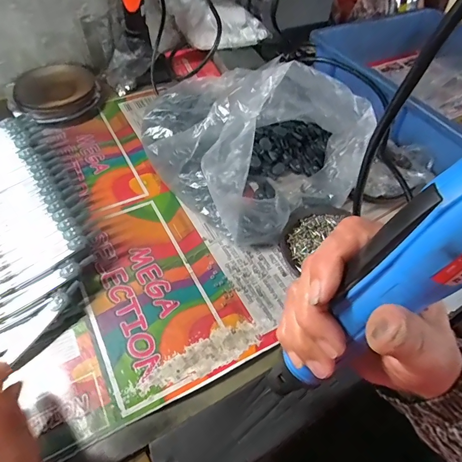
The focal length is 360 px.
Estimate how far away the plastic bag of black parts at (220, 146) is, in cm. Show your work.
Edges: (141, 124), (375, 124)
True span ≈ 28.9 cm
Span in pixels = 375 − 141 = 234 px
Distance from the camera = focal length × true span ÷ span in pixels = 360 × 28.9 ÷ 234 = 44.5 cm
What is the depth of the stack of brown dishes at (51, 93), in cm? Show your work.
Edges: (13, 93), (100, 93)
True span ≈ 13.6 cm
Span in pixels = 100 − 13 = 87 px
Distance from the camera = focal length × true span ÷ span in pixels = 360 × 13.6 ÷ 87 = 56.3 cm
